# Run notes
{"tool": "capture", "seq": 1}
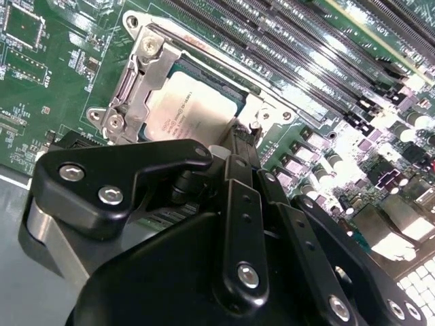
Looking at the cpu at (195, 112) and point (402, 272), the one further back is point (402, 272).
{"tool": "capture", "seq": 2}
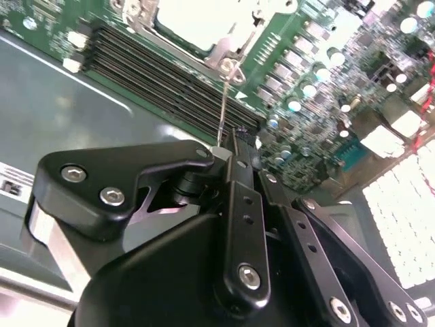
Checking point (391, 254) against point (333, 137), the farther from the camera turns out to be point (333, 137).
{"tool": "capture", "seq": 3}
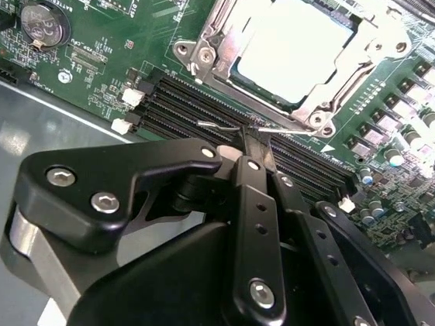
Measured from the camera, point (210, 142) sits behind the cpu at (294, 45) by 4.5 centimetres.
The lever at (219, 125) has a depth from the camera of 18.2 centimetres.
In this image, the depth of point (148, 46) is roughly 16.0 centimetres.
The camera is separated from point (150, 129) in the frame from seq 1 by 14.9 centimetres.
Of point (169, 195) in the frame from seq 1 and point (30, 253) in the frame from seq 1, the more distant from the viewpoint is point (169, 195) in the frame from seq 1.
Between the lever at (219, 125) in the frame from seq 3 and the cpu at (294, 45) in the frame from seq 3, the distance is 6.2 centimetres.
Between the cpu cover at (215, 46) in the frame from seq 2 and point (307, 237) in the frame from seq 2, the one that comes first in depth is point (307, 237) in the frame from seq 2.
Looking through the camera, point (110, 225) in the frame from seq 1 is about 7.0 centimetres away.
